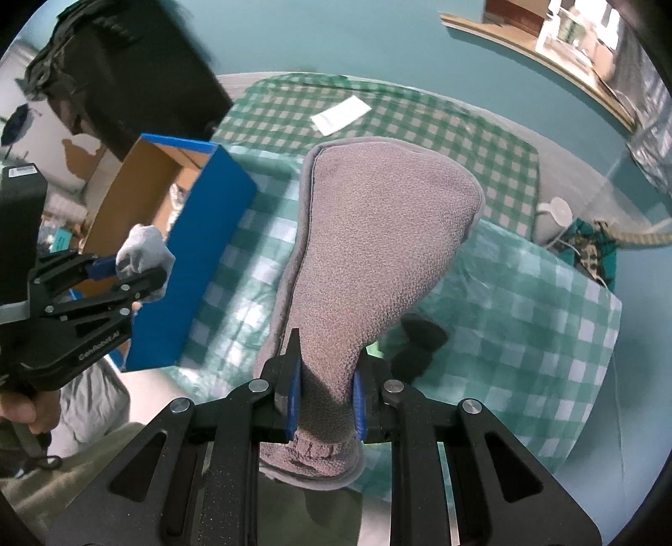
Q1. If I'm looking through this camera, how far away is the surface at <542, 242>?
A1. Roughly 77.7 centimeters.

Q2. Which of the two, the surface at <306, 443> or the surface at <475, 367>, is further from the camera?
A2. The surface at <475, 367>.

Q3. Tell me which of the surface at <314, 371> and the surface at <475, 272> is more distant from the lens.
A3. The surface at <475, 272>.

Q4. How far away does the surface at <401, 189> sit from the point where this was shot?
A4. Roughly 12.1 centimeters.

Q5. Looking at this photo, what's the depth of the surface at <198, 363>?
A5. Roughly 32.8 centimeters.

Q6. Length of the straight line joining the surface at <401, 189> and the surface at <475, 272>?
A6. Roughly 22.1 centimeters.

